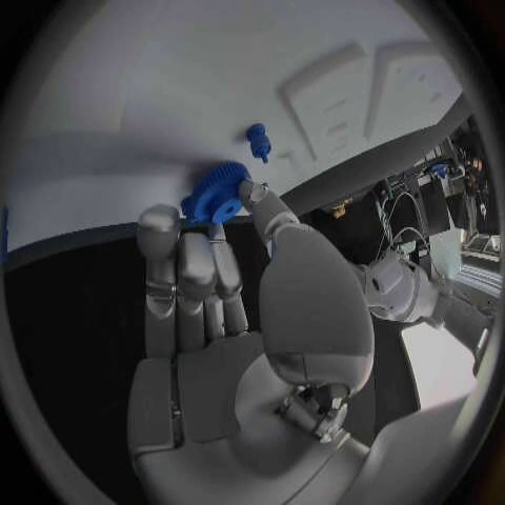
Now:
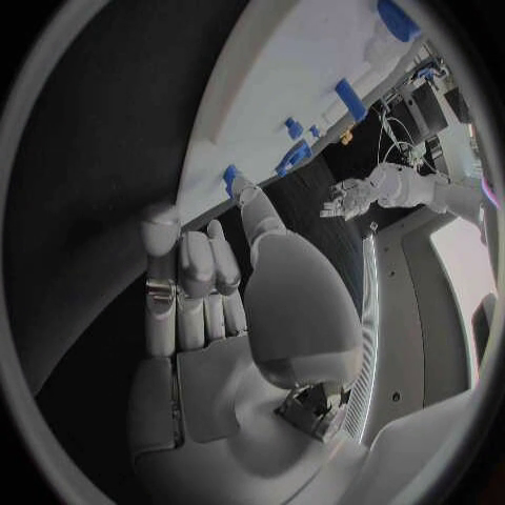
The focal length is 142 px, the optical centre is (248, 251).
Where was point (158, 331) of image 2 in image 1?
on the gripper
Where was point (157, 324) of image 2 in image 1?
on the gripper
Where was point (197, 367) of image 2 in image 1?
on the gripper
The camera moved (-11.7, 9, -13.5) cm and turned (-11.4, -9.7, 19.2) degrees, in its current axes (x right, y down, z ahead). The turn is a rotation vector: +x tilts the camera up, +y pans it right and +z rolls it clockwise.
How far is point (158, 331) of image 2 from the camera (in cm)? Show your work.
Same point in image 1: it moves with the camera, so can't triangulate
Depth by eye ≈ 7.3 cm
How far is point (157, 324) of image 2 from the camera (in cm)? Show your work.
Same point in image 1: it moves with the camera, so can't triangulate
Depth by eye ≈ 7.3 cm
